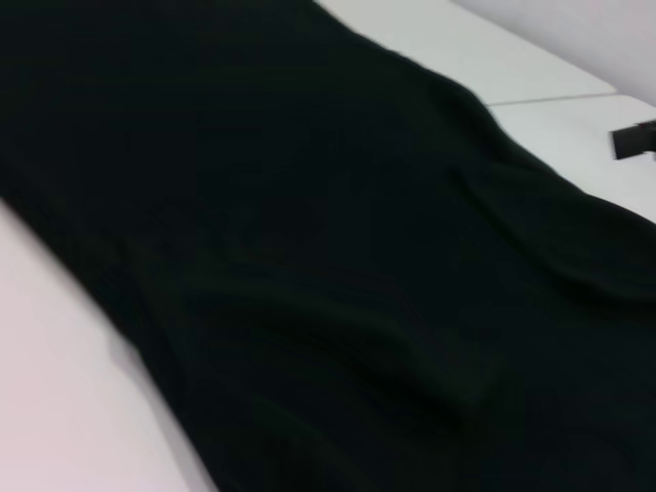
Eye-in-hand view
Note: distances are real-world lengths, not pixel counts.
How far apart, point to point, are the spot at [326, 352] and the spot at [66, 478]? around 0.129 metres
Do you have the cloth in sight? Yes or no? yes
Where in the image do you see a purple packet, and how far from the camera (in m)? no purple packet in view
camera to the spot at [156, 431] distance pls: around 0.244 metres
